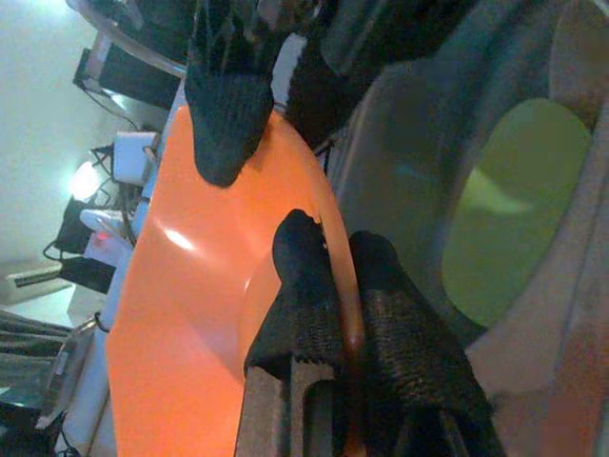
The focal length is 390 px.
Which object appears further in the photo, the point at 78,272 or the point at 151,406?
the point at 78,272

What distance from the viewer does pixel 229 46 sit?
4.12 inches

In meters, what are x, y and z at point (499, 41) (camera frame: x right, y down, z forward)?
(0.242, -0.241, 0.483)

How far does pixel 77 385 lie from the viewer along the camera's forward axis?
505 mm

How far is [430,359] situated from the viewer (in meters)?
0.060

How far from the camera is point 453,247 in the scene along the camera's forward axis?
46.1 centimetres

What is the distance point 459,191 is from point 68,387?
21.81 inches

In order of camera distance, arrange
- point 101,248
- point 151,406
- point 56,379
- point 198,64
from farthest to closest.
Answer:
point 101,248 → point 56,379 → point 151,406 → point 198,64

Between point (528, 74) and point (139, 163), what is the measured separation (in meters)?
0.501

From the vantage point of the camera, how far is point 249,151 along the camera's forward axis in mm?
126

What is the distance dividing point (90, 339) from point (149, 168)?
23.9 cm

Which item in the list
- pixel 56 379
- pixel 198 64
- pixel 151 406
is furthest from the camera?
pixel 56 379

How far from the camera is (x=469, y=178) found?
0.468 m

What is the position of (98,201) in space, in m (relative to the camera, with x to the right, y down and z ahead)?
(-0.302, -0.045, 0.555)

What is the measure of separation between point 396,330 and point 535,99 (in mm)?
488

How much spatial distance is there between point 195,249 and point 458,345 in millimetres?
179

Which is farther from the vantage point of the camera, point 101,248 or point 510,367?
point 101,248

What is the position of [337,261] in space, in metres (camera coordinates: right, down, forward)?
(0.006, 0.006, 0.079)

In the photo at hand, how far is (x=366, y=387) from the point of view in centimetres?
6.3

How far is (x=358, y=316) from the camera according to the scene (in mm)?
70

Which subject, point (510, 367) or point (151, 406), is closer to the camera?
point (510, 367)

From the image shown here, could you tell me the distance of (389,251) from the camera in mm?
85
